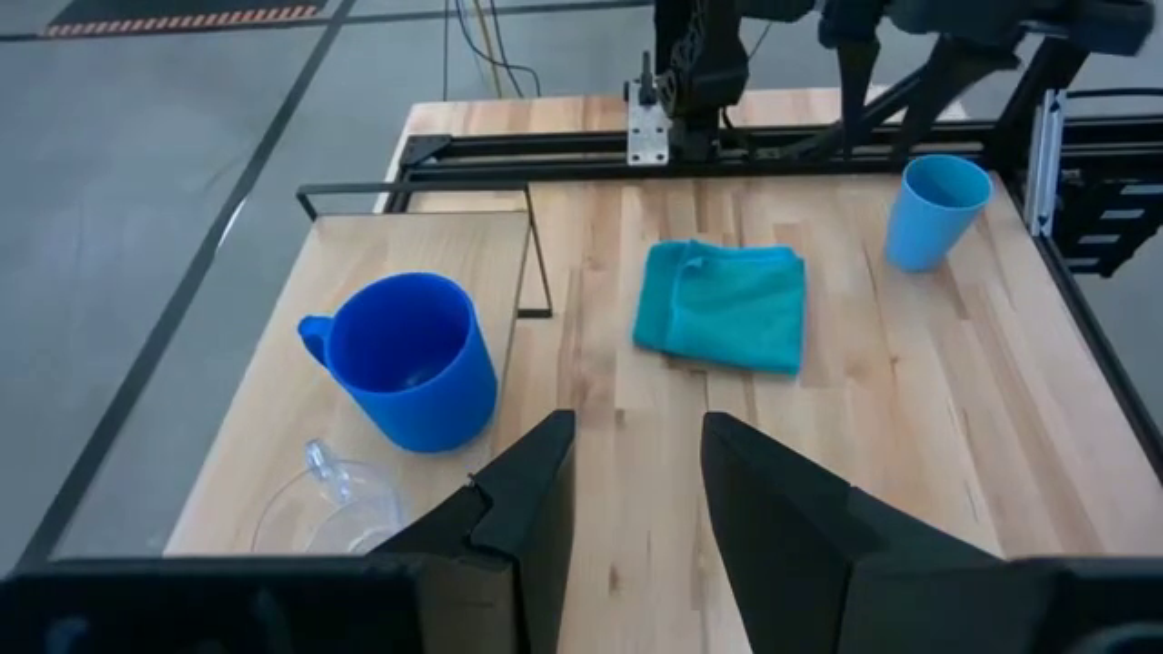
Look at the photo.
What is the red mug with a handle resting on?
The mug is blue; it rests on a wooden shelf.
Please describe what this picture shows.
The picture shows a wooden work surface with a teal cloth, a light blue cup, a blue mug and a clear glass vessel, viewed past black gripper fingers, with robotic equipment in the background.
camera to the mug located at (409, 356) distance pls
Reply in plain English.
From where the picture was taken, the mug located at (409, 356) is about 0.393 metres away.
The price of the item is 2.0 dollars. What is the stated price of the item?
The stated price of the item is 2.0 dollars.
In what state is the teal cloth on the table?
Folded.
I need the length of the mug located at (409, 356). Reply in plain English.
The span of the mug located at (409, 356) along its longest direction is 0.116 metres.
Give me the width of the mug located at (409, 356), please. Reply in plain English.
The mug located at (409, 356) is approximately 0.078 metres in width.
